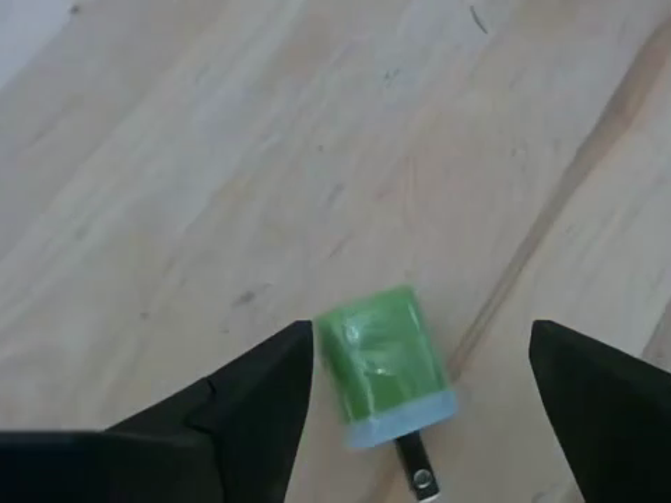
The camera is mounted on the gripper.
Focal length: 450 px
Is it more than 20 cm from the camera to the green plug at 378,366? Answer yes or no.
no
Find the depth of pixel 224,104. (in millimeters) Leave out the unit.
160
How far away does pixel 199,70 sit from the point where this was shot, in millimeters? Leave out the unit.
165
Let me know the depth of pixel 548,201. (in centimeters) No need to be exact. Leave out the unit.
14
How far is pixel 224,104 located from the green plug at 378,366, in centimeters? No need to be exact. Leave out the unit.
11
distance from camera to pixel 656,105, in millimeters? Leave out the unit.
142
